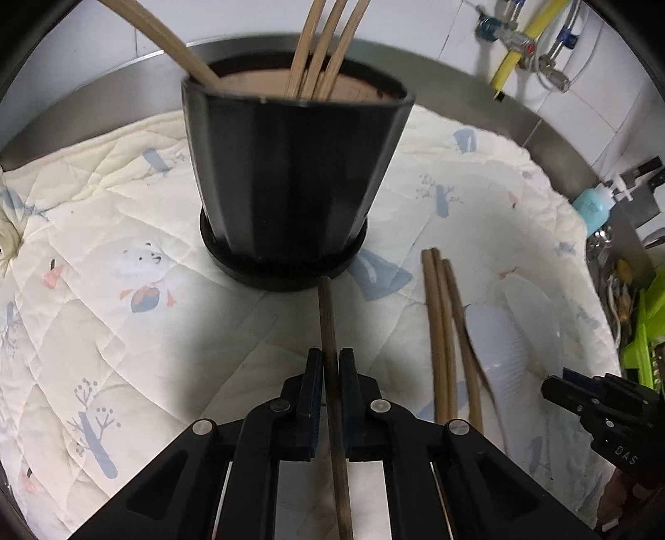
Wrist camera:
<question>Are the camera and the surface at (x=506, y=140) separated by more than 200 millimetres? Return a boolean.</question>
<answer>True</answer>
<question>Quick one: depth of the surface at (x=131, y=236) in mm? No need to be exact.</question>
<answer>I'd say 142 millimetres.</answer>
<question>which one is more distant the surface at (x=518, y=441) or the surface at (x=342, y=495)</question>
<answer>I'd go with the surface at (x=518, y=441).</answer>
